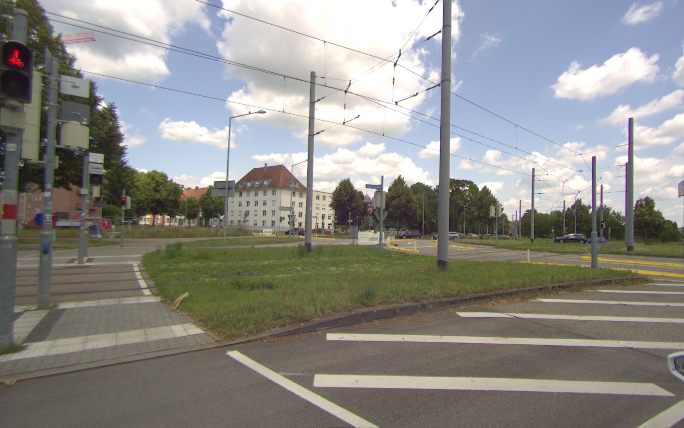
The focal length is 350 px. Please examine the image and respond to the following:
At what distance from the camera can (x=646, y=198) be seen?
223 ft

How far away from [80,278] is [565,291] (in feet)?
36.8

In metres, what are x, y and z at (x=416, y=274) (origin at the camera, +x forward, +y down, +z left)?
(8.51, 1.34, -1.74)

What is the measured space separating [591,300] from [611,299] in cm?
55

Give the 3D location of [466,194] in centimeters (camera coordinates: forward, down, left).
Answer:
(7754, -475, -2706)

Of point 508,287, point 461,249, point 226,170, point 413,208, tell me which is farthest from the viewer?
point 413,208

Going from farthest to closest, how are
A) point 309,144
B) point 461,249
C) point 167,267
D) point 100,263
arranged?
point 461,249
point 309,144
point 100,263
point 167,267

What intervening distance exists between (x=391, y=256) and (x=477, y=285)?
8.09 metres

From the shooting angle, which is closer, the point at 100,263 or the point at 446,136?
the point at 446,136

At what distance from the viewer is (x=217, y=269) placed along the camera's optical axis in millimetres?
10263

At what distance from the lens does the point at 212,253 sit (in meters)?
14.9

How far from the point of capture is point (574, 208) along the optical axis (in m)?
79.8

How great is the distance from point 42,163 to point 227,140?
74.2 ft

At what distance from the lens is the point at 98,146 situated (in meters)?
22.9

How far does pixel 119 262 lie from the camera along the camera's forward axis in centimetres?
1160

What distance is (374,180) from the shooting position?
19.2 metres

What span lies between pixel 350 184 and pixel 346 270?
212ft

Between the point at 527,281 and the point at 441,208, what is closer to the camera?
the point at 527,281

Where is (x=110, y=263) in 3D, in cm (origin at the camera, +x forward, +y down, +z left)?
(1150, 146, 768)

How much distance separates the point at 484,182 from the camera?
76439 mm

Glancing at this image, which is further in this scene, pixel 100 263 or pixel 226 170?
pixel 226 170

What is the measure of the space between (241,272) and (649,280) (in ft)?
37.5

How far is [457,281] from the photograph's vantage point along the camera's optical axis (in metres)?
7.29
